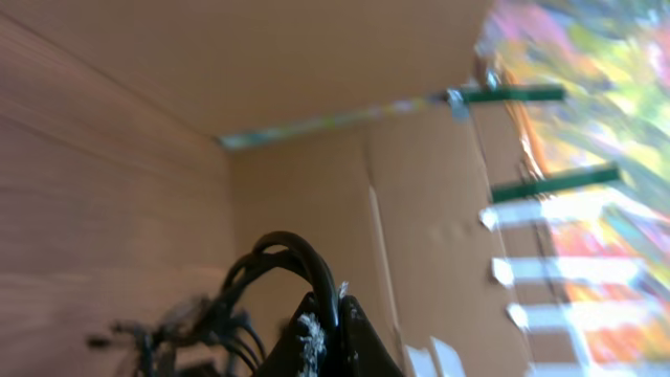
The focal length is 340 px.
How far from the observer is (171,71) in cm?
68.6

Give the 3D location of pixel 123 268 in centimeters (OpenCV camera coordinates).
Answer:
(-38.6, 14.4, 61.2)

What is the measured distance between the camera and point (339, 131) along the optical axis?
1.015 m

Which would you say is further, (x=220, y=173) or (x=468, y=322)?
(x=220, y=173)

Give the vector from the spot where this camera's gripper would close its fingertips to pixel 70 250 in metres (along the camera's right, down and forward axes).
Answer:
(-0.411, 0.062, 0.428)

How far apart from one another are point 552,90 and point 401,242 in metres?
0.579

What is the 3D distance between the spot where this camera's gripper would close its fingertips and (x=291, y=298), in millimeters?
908

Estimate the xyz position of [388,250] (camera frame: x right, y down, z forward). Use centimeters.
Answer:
(14.2, 16.7, 91.9)

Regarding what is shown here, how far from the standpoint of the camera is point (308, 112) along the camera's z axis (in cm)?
95.5

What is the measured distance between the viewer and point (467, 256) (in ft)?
2.877

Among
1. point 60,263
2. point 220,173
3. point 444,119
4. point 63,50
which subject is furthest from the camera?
point 220,173

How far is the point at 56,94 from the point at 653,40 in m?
1.352

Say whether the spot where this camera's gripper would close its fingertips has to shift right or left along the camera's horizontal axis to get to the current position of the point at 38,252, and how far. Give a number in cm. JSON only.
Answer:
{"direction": "left", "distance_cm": 42.1}

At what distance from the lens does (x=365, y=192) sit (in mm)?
963

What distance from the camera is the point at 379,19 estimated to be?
62.2 cm

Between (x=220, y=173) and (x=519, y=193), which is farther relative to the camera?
(x=220, y=173)

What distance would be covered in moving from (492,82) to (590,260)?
522mm

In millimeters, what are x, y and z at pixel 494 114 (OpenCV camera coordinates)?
(435, -204, 931)

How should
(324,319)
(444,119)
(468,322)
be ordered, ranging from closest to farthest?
(324,319)
(468,322)
(444,119)

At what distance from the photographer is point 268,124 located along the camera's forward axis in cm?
98.6

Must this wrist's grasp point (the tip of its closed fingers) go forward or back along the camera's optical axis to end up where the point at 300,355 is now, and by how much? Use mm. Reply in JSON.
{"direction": "back", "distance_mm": 35}

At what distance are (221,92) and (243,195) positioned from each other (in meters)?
0.352

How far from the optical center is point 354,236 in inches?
37.26

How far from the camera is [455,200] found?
909mm

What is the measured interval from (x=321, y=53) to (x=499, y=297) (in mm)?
718

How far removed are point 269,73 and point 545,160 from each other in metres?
0.730

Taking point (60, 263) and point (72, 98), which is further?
point (72, 98)
